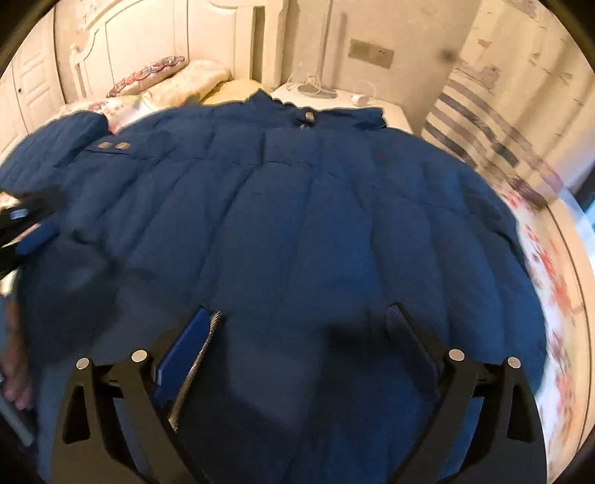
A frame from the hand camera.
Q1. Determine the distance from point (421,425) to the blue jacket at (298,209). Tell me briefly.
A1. ~14.5 cm

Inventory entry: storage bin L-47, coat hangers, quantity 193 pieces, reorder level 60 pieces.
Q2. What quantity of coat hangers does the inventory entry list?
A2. The entry lists 193 pieces.

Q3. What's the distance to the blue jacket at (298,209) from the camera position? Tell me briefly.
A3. Estimated at 14.3 cm.

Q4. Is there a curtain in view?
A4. Yes, a curtain hangs at the upper right.

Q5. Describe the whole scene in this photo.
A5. A dark blue quilted garment is spread out in the foreground, with two black gripper fingers reaching in at the bottom edge. Behind it are a white headboard with pillows and a pale wall with a socket plate. A patterned curtain hangs at the upper right.

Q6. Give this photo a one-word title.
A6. Bedroom

